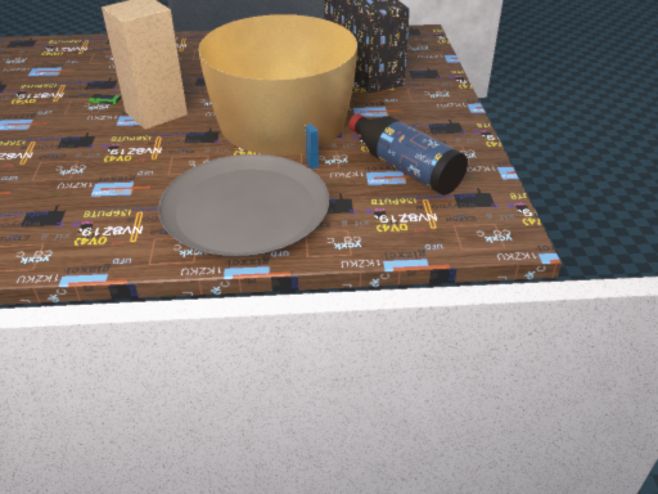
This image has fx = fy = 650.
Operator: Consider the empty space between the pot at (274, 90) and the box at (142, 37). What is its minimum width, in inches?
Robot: Roughly 1.8 in
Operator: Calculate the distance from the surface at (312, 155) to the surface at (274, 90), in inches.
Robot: Roughly 4.5 in
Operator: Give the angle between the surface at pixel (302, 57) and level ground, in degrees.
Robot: Roughly 82 deg
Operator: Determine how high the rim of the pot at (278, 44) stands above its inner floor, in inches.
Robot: Roughly 5.3 in
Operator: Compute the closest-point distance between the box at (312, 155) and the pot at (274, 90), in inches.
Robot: Roughly 0.6 in
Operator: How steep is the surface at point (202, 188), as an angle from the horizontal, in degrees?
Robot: Roughly 1 deg
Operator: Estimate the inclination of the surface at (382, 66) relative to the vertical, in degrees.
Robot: Roughly 0 deg
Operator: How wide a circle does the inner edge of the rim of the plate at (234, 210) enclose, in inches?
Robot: Roughly 9.5 in
